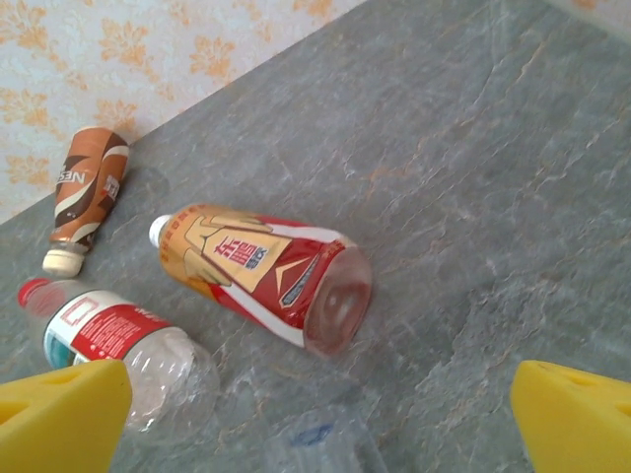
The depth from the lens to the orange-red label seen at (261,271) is 22.0 cm.
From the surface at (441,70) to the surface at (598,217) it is 18.9 cm.
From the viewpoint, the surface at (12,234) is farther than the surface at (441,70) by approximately 16.4 cm.
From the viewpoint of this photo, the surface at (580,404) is 7.0 cm away.
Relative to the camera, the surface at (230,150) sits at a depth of 40.6 cm.
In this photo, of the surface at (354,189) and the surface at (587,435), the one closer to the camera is the surface at (587,435).
